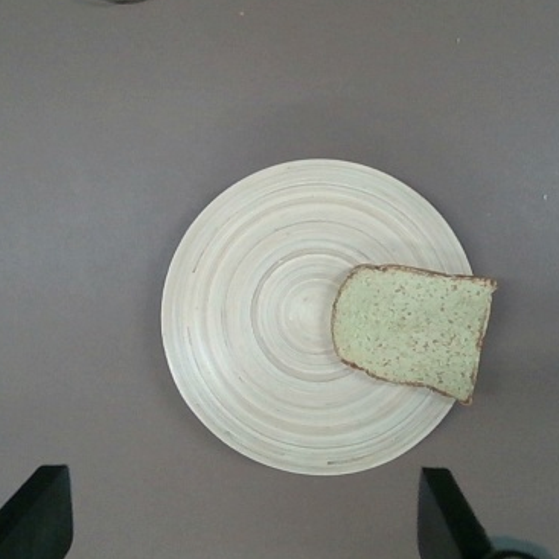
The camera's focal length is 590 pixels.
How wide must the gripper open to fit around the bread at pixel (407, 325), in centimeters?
Close to 13.9 centimeters.

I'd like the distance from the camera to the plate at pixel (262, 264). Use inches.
23.0 inches.

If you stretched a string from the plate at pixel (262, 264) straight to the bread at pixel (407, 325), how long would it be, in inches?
Looks like 5.9 inches.

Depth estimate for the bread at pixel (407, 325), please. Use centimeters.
Maybe 54.8 centimeters.

